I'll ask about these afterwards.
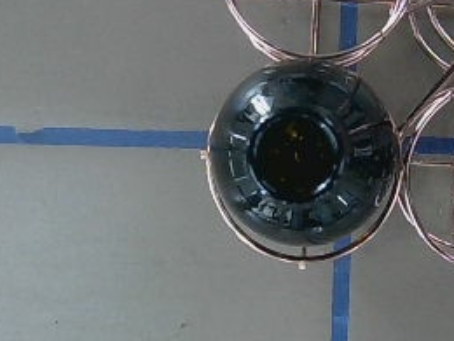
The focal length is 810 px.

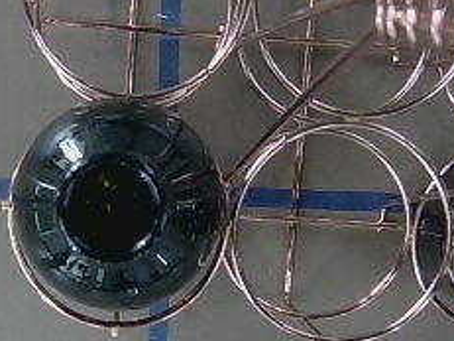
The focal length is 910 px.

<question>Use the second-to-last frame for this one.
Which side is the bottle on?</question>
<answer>right</answer>
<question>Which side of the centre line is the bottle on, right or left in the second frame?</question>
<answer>left</answer>
